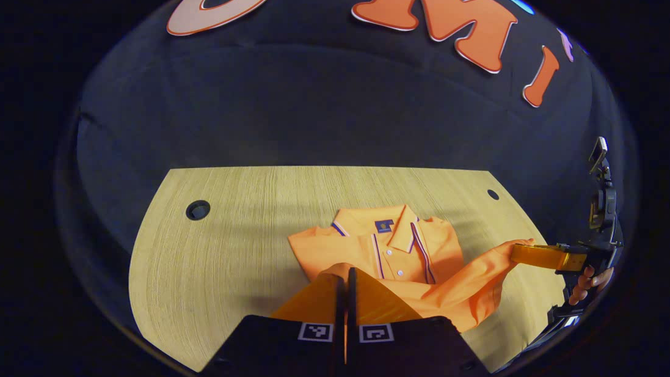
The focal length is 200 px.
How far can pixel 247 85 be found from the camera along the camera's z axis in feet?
0.928

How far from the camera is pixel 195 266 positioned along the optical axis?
248mm

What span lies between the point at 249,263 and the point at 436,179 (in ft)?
1.791

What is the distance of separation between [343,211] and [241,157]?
0.288m

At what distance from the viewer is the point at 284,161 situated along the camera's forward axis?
0.471 meters

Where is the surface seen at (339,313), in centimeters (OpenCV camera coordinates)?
(0.1, 7.3, 8.1)

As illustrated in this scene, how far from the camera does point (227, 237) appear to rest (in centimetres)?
30.9

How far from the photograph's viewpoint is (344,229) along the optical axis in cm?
35.3

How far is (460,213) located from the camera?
429mm

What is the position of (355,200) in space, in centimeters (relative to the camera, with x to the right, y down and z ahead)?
(4.6, 2.9, 43.1)

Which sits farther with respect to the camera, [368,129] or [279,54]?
[368,129]

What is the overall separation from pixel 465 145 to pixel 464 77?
266mm

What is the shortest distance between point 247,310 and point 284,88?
0.420 meters

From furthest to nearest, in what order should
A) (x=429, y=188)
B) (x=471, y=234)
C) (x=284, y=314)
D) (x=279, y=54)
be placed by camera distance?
(x=429, y=188) > (x=471, y=234) > (x=279, y=54) > (x=284, y=314)

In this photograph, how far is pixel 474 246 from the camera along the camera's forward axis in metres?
0.348

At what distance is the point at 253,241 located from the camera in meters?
0.316

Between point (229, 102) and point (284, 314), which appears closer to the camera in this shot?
point (284, 314)

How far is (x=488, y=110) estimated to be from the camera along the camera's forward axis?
363 mm

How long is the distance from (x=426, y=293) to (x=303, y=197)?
31.8 centimetres

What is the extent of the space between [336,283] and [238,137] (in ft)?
1.302

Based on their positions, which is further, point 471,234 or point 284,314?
point 471,234

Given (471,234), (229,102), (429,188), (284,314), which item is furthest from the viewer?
(429,188)

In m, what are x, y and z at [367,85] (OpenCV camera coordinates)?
(0.058, -0.218, 0.315)
